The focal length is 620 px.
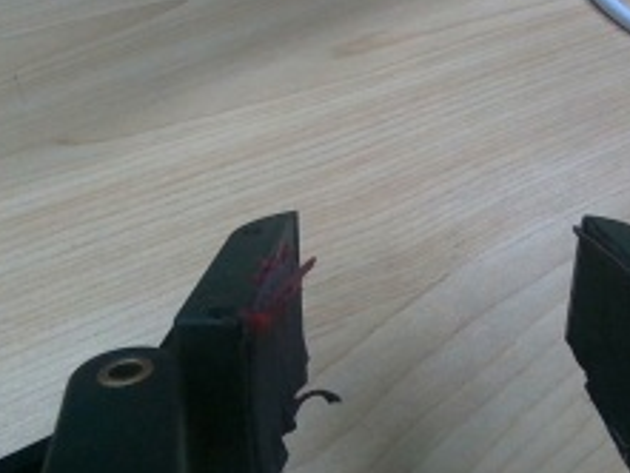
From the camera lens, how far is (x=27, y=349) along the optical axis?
6.04 inches

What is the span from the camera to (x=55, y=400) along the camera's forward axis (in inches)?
5.71

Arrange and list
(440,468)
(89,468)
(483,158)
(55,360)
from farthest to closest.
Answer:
1. (483,158)
2. (55,360)
3. (440,468)
4. (89,468)

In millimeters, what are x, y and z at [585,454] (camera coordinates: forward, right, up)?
(126, 58, -47)

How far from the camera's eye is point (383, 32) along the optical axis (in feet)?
0.698

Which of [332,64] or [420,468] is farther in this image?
[332,64]

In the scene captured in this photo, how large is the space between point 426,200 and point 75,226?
9.5 cm

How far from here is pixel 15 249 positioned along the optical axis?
0.171m

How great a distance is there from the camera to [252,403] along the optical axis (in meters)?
0.077

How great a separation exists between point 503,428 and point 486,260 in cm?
4.4

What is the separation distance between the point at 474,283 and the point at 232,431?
0.091 meters

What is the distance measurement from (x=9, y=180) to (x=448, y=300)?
5.06 inches

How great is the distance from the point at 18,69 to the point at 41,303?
93 mm

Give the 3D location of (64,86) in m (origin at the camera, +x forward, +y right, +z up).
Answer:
(0.207, -0.079, 0.048)

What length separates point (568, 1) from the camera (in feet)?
0.710

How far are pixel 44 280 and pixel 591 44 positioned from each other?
0.184 meters

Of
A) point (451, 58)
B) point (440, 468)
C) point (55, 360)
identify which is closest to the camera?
point (440, 468)

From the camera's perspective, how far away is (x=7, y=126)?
19.8 cm

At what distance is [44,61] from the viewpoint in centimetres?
21.5

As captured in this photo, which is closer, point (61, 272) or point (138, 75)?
point (61, 272)

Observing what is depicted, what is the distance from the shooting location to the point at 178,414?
65 mm

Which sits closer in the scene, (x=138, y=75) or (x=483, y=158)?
(x=483, y=158)

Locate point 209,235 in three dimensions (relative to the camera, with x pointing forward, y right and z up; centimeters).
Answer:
(16.9, -2.7, 0.0)
